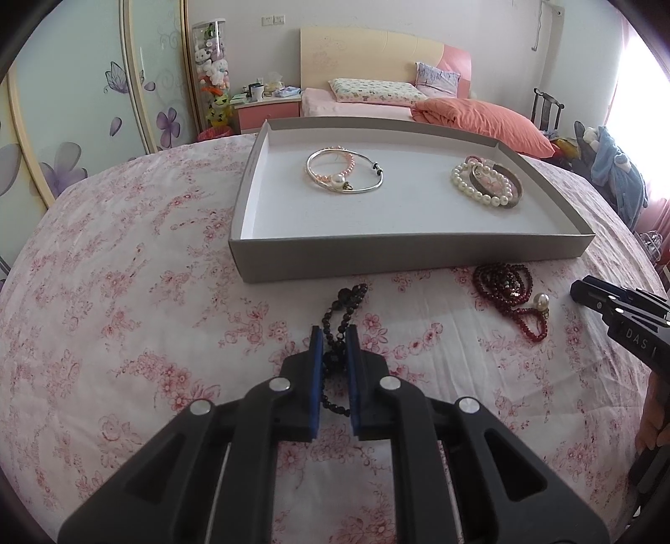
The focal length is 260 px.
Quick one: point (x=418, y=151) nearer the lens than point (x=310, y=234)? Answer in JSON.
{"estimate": false}
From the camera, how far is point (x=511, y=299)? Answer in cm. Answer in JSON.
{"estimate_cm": 14.1}
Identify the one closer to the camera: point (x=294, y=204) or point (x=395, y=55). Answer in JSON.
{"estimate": "point (x=294, y=204)"}
